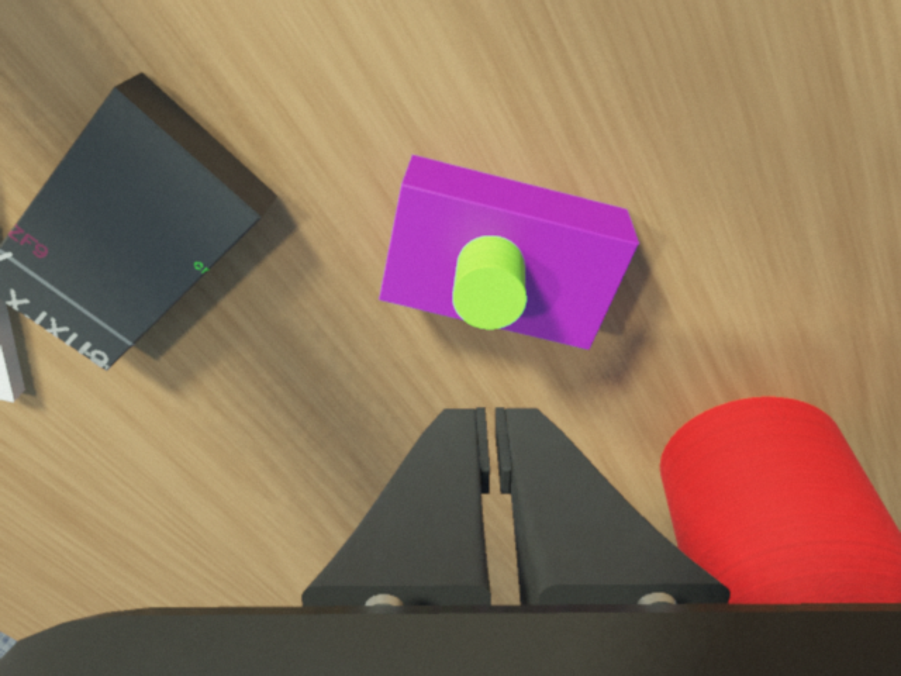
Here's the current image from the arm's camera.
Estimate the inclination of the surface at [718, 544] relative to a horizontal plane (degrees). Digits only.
90

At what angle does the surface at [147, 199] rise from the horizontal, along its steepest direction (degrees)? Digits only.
0

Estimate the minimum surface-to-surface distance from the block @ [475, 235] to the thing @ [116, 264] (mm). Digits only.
43

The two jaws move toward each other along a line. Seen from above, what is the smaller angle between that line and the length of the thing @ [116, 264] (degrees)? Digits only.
42

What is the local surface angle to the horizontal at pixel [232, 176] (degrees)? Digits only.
90

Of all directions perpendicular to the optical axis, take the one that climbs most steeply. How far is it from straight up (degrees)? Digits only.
53

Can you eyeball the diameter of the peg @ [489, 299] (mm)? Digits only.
21

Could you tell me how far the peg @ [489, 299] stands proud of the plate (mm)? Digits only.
19

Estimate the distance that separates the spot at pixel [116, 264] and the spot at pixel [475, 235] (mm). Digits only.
126

